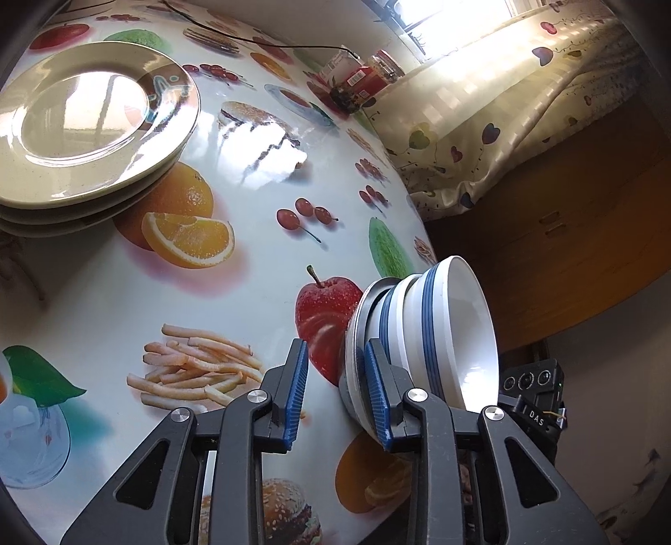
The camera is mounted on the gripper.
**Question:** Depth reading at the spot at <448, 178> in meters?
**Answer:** The camera is 0.641 metres from the spot at <448, 178>.

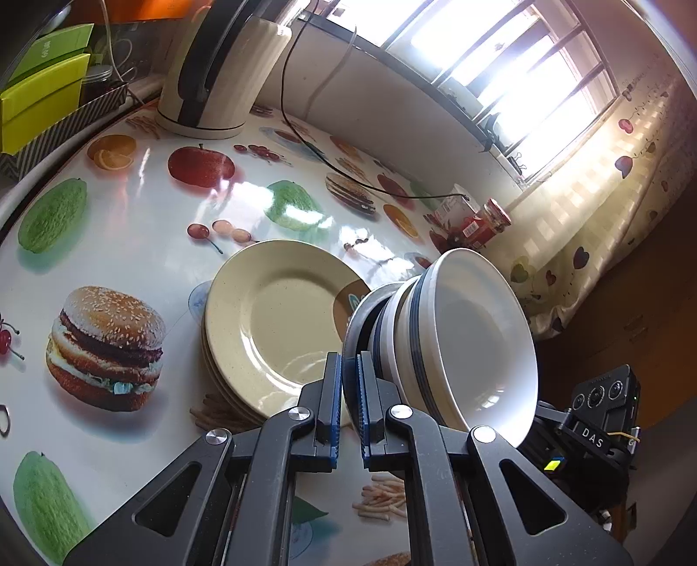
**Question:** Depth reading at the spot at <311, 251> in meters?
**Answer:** The camera is 0.225 metres from the spot at <311, 251>.

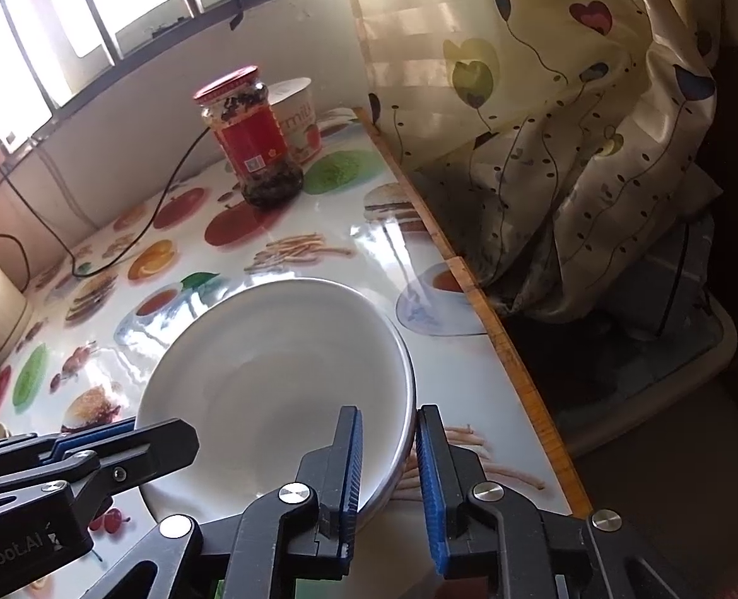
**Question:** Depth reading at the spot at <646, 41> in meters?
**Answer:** The camera is 0.254 metres from the spot at <646, 41>.

